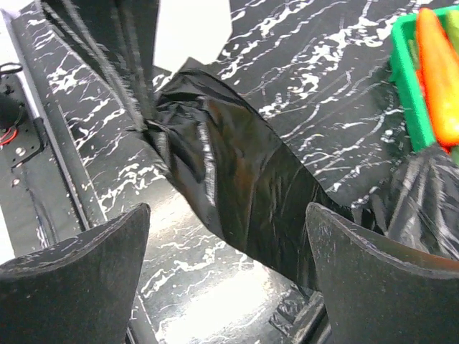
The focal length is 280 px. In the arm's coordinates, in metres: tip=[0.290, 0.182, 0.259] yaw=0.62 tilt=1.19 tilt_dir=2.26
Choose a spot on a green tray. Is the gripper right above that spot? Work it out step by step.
Green tray: pixel (404, 73)
Going straight down, the gripper lands at: (264, 244)
Offset right in the image ≈ 0.186 m
Offset up in the image ≈ 0.197 m
Image right, in the arm's axes = (cos(yaw), sin(yaw)) = (cos(0.62), sin(0.62)) = (0.814, 0.581)
Image up, in the arm's axes = (-sin(yaw), cos(yaw)) = (-0.581, 0.814)
Move = offset right * image right + offset up * image up = 0.186 * (0.814, 0.581) + 0.197 * (-0.581, 0.814) = (0.037, 0.268) m
Goal = tip + move = (0.290, 0.182) + (0.037, 0.268) = (0.327, 0.450) m
Distance to move = sqrt(0.037^2 + 0.268^2) = 0.271 m
Lined up (within 0.02 m)? 0.271 >= 0.02, so no
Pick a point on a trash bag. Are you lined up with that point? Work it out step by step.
Trash bag: pixel (196, 125)
Going straight down, the gripper lands at: (264, 244)
Offset right in the image ≈ -0.025 m
Offset up in the image ≈ 0.062 m
Image right, in the arm's axes = (cos(yaw), sin(yaw)) = (cos(0.62), sin(0.62)) = (0.814, 0.581)
Image up, in the arm's axes = (-sin(yaw), cos(yaw)) = (-0.581, 0.814)
Move = offset right * image right + offset up * image up = -0.025 * (0.814, 0.581) + 0.062 * (-0.581, 0.814) = (-0.056, 0.036) m
Goal = tip + move = (0.290, 0.182) + (-0.056, 0.036) = (0.234, 0.218) m
Distance to move = sqrt((-0.056)^2 + 0.036^2) = 0.067 m
Lined up (within 0.02 m)? 0.067 >= 0.02, so no
